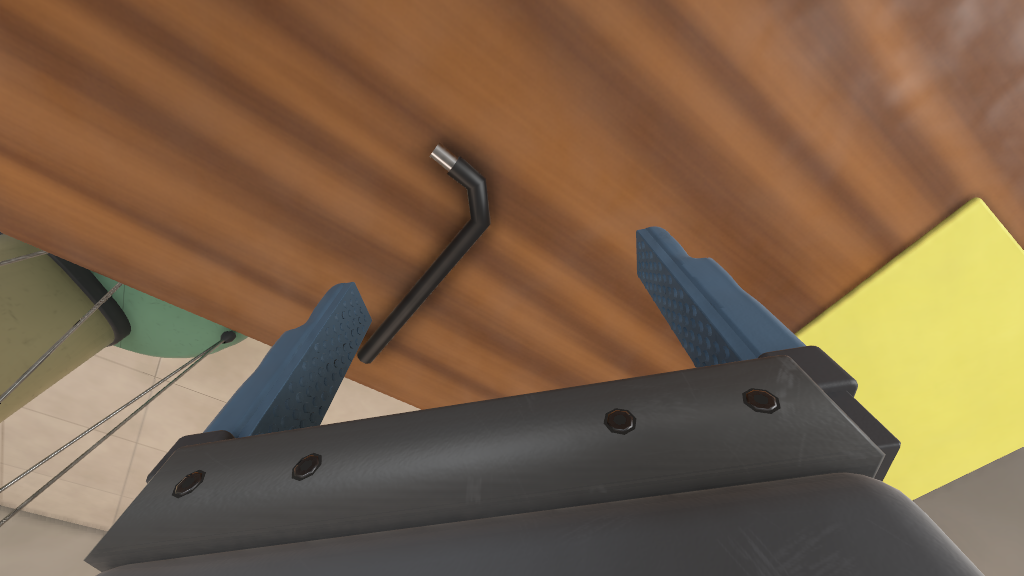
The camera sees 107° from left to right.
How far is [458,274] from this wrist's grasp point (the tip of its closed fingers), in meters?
0.091

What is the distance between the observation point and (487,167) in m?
0.206

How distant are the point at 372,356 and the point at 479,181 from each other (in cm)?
14.1

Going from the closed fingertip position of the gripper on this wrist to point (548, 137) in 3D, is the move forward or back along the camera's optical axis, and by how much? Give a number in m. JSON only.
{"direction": "forward", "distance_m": 0.046}

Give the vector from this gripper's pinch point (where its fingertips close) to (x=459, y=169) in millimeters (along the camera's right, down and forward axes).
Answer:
(-21, -57, 42)

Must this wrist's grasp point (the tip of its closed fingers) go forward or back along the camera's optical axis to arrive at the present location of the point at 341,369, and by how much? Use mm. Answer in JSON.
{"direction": "back", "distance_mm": 22}

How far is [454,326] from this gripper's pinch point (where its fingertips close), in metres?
0.117

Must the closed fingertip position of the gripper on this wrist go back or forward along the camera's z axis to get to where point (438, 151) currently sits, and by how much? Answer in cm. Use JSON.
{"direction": "forward", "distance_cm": 3.9}

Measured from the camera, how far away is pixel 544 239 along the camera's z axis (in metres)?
0.228

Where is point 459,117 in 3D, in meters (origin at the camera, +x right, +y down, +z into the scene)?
(-0.027, -0.087, 0.193)

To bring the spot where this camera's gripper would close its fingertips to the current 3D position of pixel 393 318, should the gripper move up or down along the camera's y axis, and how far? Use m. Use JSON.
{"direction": "down", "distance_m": 0.024}

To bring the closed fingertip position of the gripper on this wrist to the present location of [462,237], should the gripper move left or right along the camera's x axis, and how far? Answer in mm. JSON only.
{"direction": "left", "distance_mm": 22}

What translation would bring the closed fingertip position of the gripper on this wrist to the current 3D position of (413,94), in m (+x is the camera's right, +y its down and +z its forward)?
(-0.042, -0.091, 0.035)

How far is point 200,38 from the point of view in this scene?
0.174m

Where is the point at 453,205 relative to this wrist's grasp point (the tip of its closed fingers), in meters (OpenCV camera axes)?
(-0.027, -0.043, 0.064)

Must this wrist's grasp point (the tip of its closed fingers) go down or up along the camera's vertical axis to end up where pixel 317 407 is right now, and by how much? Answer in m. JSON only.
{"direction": "down", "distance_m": 0.040}

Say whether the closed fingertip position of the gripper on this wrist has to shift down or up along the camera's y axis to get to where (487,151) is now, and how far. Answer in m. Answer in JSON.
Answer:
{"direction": "up", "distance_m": 0.068}

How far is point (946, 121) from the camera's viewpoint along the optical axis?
19.9cm
